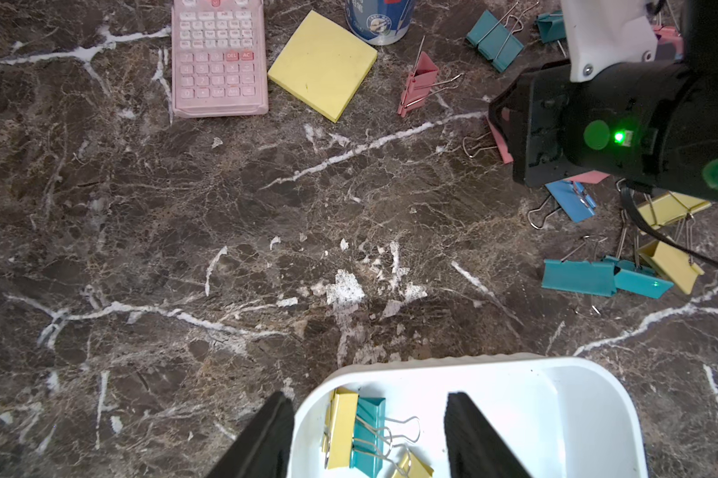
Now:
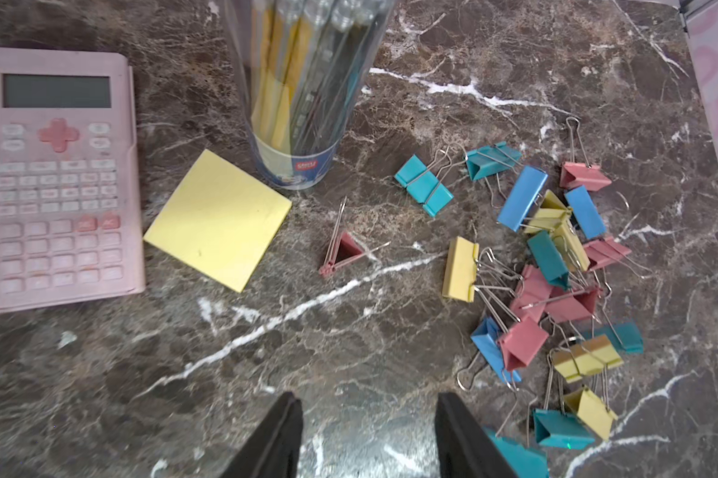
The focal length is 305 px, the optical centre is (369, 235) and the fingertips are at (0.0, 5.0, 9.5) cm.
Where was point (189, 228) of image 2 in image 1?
[299, 67]
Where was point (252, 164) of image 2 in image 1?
[346, 25]
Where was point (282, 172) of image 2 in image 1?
[372, 10]
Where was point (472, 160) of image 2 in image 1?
[544, 20]
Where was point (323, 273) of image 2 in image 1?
[401, 113]
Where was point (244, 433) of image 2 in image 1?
[337, 228]
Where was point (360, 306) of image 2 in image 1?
[433, 144]
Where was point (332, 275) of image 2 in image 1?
[409, 116]
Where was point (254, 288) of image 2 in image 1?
[346, 121]
